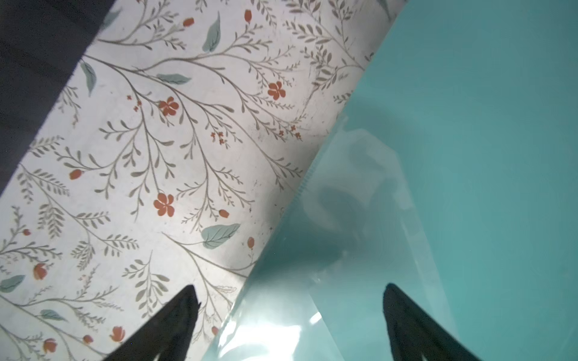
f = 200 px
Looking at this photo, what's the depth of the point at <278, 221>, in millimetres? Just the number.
163
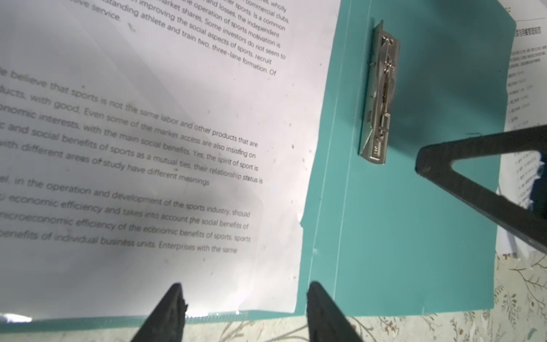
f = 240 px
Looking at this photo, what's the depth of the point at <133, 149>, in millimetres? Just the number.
105
